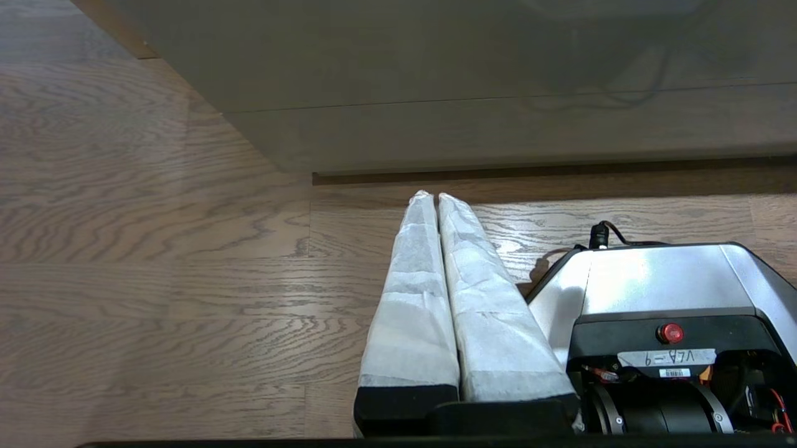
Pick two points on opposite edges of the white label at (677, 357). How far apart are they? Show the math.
Physical size ≈ 13.2 cm
Opposite edges: (618, 359), (715, 356)
Size in the image = √((715 - 618)² + (359 - 356)²) = 97 px
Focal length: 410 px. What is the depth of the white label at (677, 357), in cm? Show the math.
Depth = focal length · physical size / size in the image = 410 · 13.2 / 97 = 55.8 cm
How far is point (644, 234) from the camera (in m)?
0.843
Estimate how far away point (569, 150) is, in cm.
74.6
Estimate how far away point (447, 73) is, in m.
0.517
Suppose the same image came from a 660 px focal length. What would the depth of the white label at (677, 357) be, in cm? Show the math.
Depth = focal length · physical size / size in the image = 660 · 13.2 / 97 = 89.8 cm
